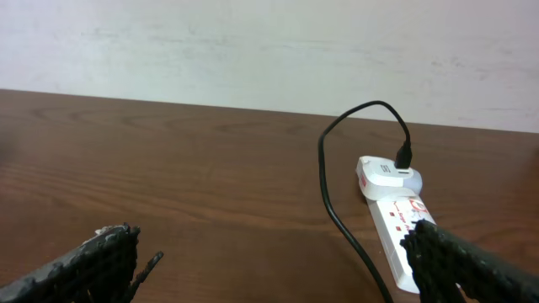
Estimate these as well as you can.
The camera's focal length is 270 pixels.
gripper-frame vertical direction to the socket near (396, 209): down
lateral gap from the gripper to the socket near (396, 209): 15.0 centimeters right
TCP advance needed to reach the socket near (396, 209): 18.9 centimeters
